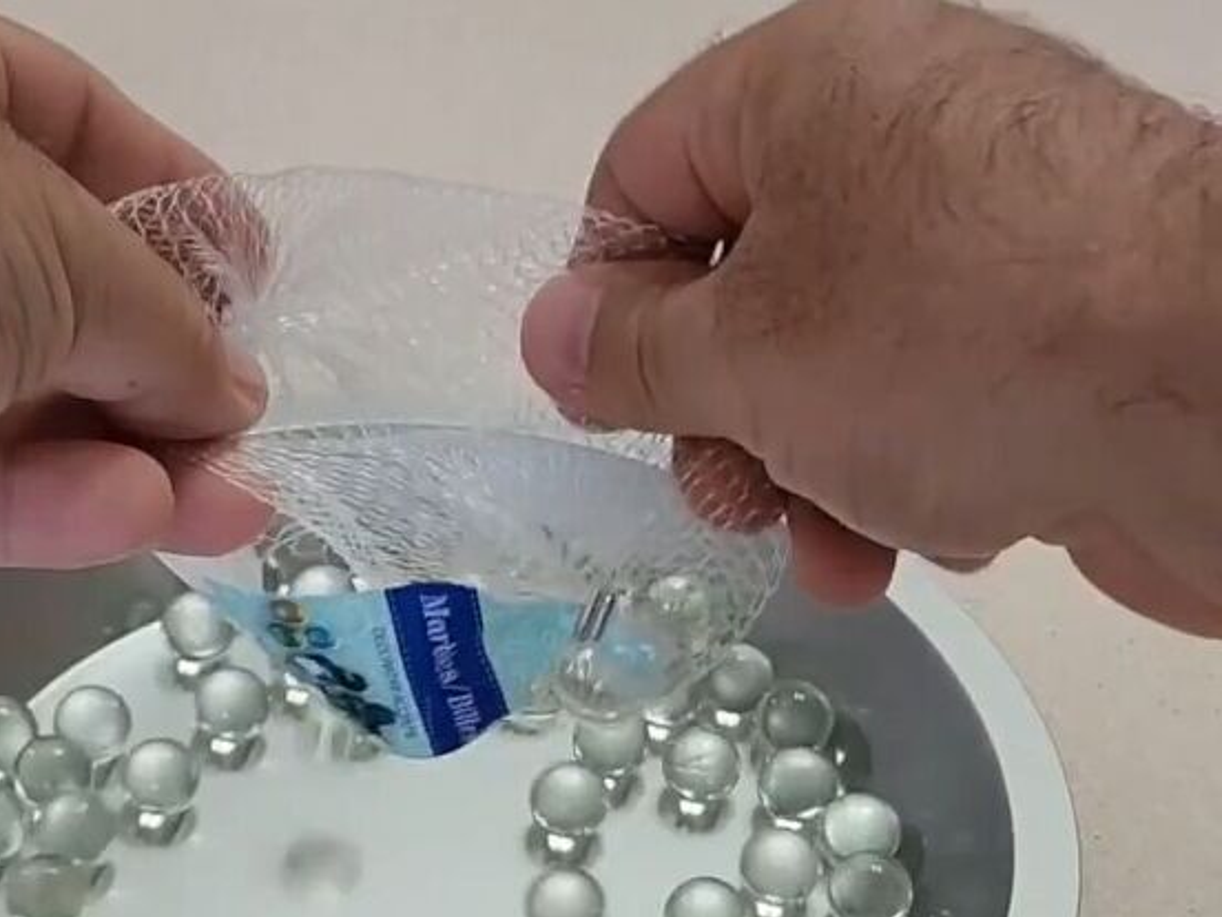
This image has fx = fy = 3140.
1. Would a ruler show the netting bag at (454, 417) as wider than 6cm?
yes
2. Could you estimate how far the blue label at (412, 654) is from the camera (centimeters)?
51.6cm
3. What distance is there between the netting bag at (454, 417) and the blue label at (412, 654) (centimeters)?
3.9cm
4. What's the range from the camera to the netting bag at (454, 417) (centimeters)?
51.1cm
